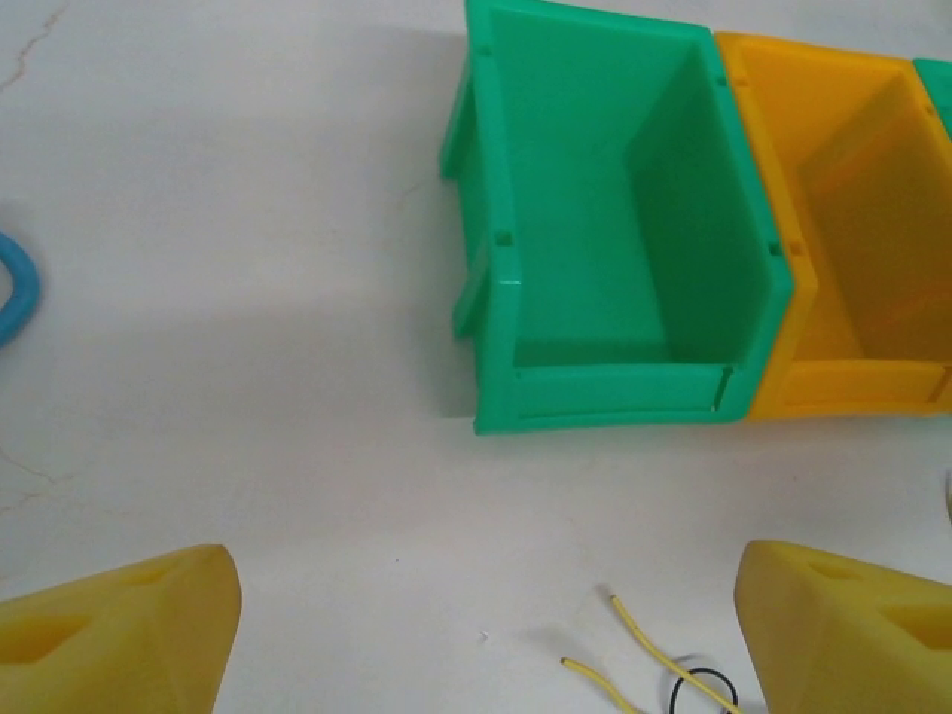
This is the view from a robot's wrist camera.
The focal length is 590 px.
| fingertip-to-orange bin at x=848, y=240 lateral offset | Right by 0.207 metres. |
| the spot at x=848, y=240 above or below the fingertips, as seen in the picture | Above. |
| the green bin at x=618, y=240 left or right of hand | Right. |
